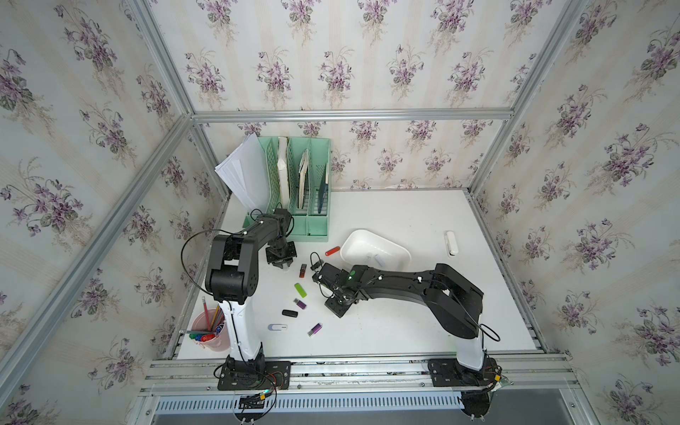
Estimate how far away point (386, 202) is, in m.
1.24
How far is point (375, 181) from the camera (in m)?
1.25
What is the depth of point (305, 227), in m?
1.02
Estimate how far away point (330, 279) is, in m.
0.69
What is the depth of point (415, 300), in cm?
52.5
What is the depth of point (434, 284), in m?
0.52
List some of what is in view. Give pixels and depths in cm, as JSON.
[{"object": "white blue usb flash drive", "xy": [379, 258], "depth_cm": 99.4}, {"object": "beige notebook in organizer", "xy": [301, 182], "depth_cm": 103.2}, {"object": "black usb flash drive", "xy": [294, 314], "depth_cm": 86.2}, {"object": "white book in organizer", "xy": [283, 182], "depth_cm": 100.0}, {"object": "green usb flash drive", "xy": [301, 291], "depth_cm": 91.2}, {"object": "silver white swivel usb drive", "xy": [281, 327], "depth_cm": 83.1}]
